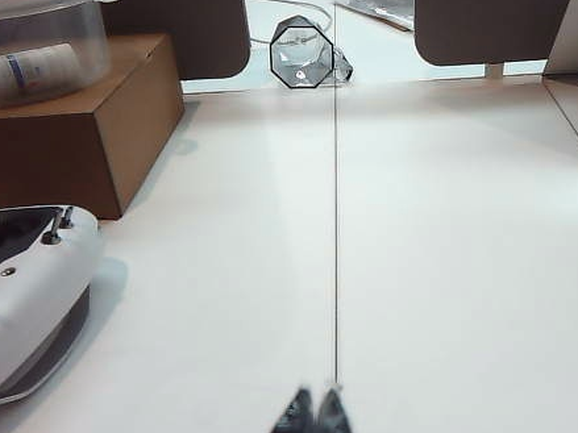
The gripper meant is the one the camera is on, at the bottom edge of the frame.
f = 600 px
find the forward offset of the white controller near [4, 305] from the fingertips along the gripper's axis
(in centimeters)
Approximately 16.3 cm

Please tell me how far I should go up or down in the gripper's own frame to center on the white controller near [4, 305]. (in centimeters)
12.3 cm down

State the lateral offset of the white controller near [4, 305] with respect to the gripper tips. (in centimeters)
17.8 cm to the left

